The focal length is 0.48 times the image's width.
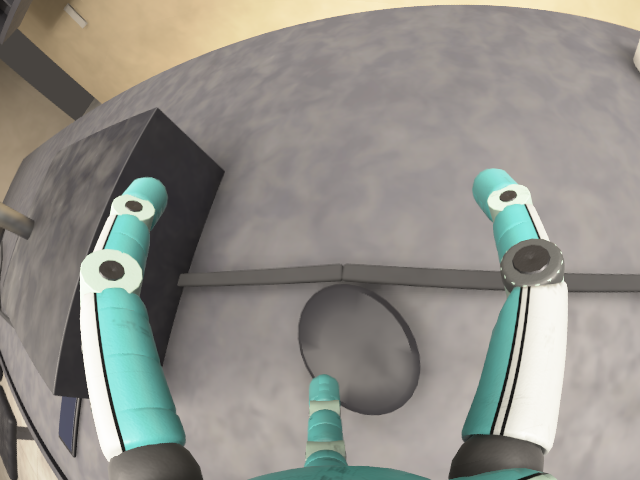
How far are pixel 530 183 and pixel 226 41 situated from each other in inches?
89.72

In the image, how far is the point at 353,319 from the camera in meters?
0.233

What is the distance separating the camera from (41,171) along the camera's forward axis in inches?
38.79

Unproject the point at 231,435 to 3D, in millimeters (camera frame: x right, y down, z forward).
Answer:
(-90, 198, 257)

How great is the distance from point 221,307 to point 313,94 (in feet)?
1.017

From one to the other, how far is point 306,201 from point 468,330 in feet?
0.688

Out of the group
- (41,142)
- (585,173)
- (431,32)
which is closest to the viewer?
(585,173)

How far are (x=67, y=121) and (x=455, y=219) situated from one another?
5.136m

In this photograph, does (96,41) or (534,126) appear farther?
(96,41)

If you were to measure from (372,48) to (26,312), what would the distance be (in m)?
0.624

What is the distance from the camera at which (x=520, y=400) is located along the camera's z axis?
4.2 centimetres

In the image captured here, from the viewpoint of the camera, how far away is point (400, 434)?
0.210 metres

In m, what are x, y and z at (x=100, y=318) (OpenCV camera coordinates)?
(-0.048, 0.017, 0.054)

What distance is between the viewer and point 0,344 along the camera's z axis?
0.615 meters

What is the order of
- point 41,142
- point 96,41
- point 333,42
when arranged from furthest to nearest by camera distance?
point 41,142 → point 96,41 → point 333,42

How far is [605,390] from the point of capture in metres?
0.153

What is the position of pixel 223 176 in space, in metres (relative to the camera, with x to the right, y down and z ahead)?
(-0.133, -0.087, 0.400)

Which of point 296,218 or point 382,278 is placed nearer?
point 382,278

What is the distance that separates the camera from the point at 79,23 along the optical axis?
155.9 centimetres

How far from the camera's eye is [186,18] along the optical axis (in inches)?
64.07

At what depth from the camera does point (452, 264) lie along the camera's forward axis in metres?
0.250

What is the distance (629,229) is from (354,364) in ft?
0.970

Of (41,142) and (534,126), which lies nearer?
(534,126)
